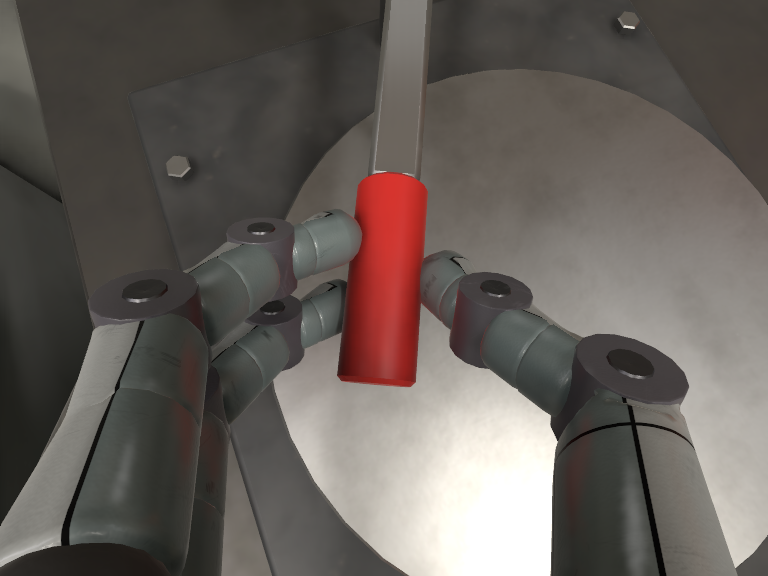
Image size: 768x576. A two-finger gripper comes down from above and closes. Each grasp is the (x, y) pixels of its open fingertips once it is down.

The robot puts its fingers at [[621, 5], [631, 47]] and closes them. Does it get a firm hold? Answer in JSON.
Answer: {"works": true}

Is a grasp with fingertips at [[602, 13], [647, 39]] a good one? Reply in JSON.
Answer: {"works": true}

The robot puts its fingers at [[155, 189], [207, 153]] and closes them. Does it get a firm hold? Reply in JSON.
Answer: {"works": true}

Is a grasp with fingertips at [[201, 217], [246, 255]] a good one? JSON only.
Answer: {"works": false, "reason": "misses"}

